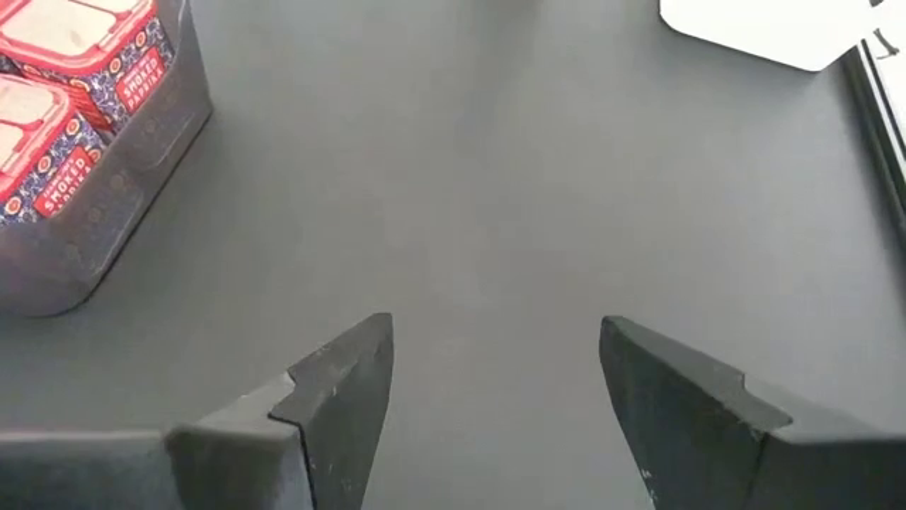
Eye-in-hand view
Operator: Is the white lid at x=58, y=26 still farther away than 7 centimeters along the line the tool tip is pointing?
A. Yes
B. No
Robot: A
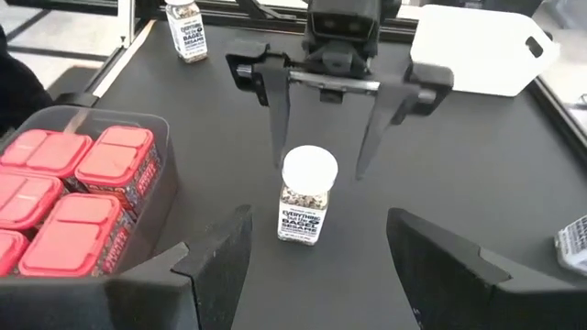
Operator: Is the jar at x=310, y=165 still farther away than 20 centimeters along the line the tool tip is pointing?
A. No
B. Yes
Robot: A
